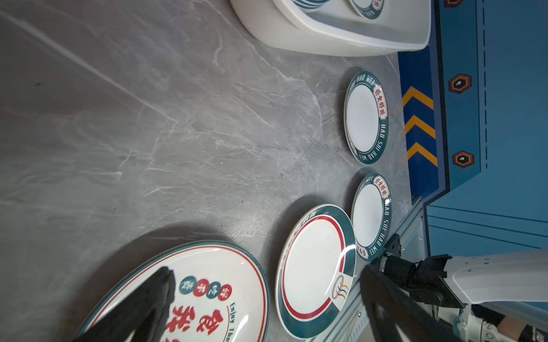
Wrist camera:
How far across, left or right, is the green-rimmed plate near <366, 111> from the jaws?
About 0.229 meters to the right.

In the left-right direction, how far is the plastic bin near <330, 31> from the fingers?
Close to 0.071 meters to the right.

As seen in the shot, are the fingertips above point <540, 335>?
Yes.

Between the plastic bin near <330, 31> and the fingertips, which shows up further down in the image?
In the image, the fingertips appear further down.

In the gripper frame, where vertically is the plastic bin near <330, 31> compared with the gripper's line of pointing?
Around 0.118 meters up, I think.

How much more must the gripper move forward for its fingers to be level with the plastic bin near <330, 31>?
0.184 meters forward.

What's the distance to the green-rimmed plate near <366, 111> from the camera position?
It's 0.432 meters away.

